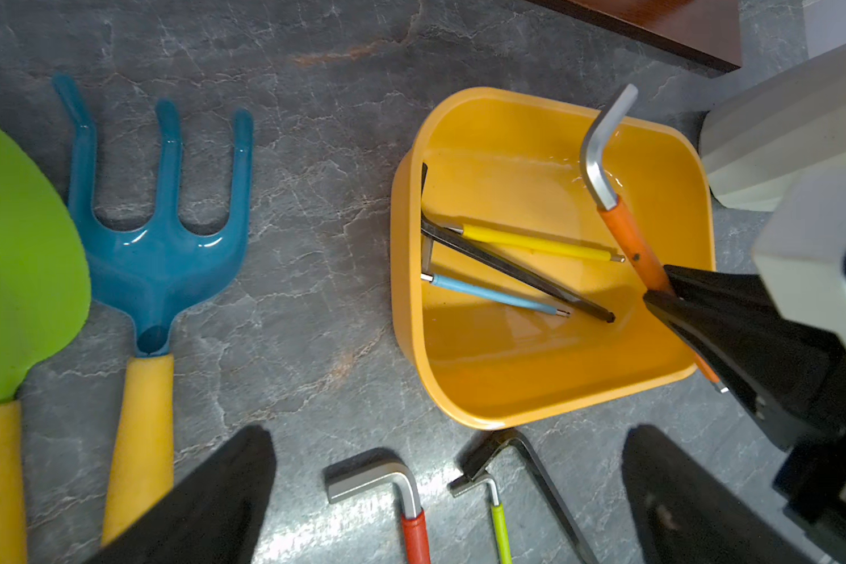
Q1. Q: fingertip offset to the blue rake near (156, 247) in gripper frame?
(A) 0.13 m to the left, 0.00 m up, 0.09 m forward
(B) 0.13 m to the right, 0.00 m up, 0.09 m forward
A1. A

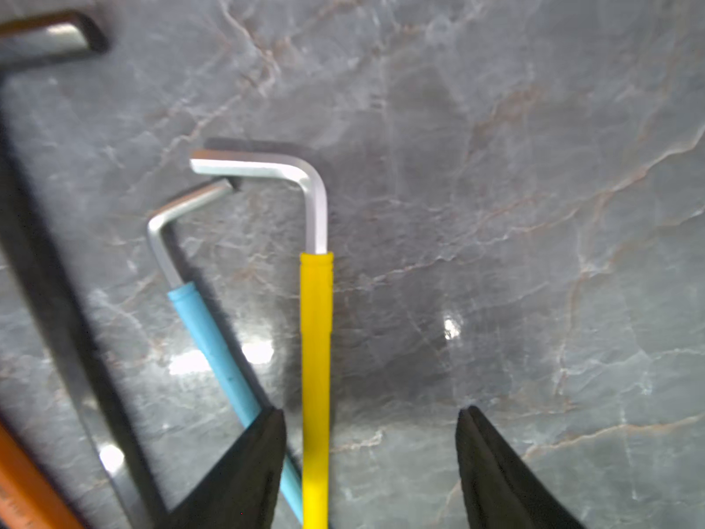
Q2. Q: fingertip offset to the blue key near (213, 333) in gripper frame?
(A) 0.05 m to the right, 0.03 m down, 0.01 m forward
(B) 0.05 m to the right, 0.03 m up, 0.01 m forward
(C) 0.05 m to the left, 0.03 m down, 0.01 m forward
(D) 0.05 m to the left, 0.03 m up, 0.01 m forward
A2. D

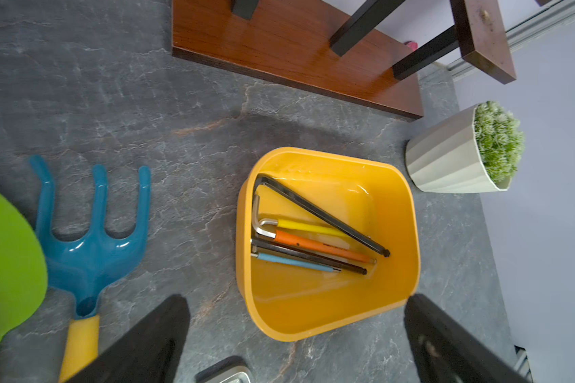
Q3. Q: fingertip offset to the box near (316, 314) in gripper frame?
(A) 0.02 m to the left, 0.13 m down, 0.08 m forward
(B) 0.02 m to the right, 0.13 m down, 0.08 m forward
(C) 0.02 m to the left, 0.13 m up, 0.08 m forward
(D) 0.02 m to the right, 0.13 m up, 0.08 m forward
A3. B

